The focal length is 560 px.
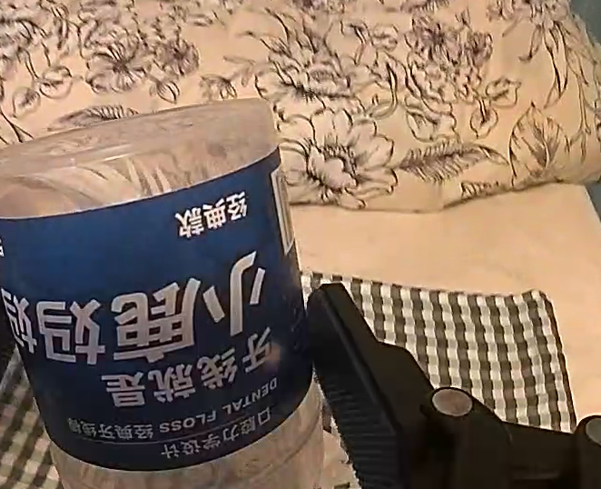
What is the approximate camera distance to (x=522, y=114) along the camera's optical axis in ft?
1.992

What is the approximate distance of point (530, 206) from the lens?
25.37 inches

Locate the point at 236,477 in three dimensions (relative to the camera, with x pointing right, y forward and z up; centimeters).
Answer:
(-1.0, 10.6, -4.7)

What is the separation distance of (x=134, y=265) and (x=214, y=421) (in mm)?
34

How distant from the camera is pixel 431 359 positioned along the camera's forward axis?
1.526ft

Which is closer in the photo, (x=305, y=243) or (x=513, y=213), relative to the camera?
(x=305, y=243)

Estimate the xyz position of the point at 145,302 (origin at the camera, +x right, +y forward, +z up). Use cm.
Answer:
(-2.5, 8.9, -1.0)

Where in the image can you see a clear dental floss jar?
(155, 314)

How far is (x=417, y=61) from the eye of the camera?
0.596 m

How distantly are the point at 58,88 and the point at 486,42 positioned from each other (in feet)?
1.635

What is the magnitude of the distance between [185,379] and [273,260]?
0.087 ft

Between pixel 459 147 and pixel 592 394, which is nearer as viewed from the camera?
pixel 592 394

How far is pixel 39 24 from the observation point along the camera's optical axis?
0.539 metres

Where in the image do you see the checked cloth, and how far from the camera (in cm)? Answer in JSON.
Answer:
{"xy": [437, 333], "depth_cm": 48.6}

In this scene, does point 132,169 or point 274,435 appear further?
point 274,435

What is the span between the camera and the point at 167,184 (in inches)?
3.36

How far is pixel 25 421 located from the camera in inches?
14.79

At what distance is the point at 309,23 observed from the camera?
0.644 metres

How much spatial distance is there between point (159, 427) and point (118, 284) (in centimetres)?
2.9
